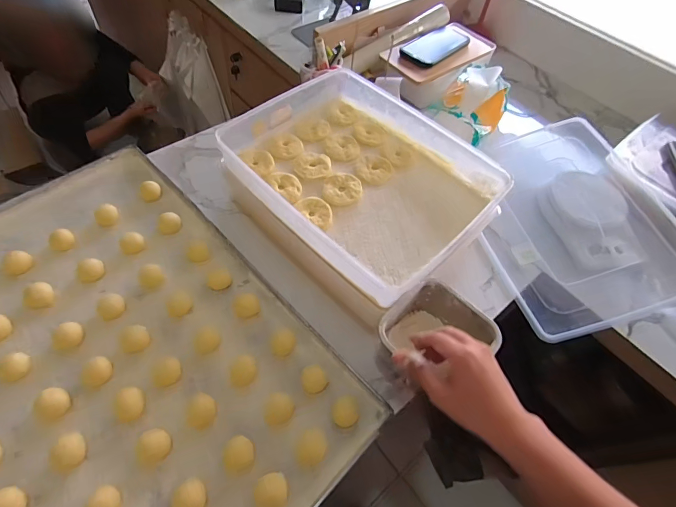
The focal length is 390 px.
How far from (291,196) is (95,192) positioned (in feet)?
1.05

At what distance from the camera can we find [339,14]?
938 millimetres

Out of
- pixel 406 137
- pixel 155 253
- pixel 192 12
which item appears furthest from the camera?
pixel 192 12

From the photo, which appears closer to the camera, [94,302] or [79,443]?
[79,443]

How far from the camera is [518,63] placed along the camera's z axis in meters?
0.93

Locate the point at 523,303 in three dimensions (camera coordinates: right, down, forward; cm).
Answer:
(27.6, 7.3, 58.6)

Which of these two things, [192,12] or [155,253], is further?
[192,12]

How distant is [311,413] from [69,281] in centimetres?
37.6

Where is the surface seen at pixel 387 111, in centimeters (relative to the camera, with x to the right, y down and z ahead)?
(8.3, -24.4, 65.5)

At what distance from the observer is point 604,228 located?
2.069 ft

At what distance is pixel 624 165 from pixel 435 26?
0.48 m

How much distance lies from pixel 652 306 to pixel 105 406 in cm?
75.9

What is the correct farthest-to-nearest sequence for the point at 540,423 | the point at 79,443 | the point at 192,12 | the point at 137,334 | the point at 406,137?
1. the point at 192,12
2. the point at 406,137
3. the point at 137,334
4. the point at 79,443
5. the point at 540,423

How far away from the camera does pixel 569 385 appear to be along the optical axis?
90.6 centimetres

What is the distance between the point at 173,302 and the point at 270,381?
173 millimetres

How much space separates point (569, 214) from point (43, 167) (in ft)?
6.19

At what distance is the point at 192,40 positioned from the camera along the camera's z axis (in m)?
1.13

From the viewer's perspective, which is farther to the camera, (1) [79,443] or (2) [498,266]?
(2) [498,266]

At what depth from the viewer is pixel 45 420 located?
0.45m

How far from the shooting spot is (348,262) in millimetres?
469

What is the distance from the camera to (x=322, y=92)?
26.21 inches

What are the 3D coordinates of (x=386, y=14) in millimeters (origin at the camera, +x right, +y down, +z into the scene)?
(103, -516, 816)

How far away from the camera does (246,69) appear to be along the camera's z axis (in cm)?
105.9
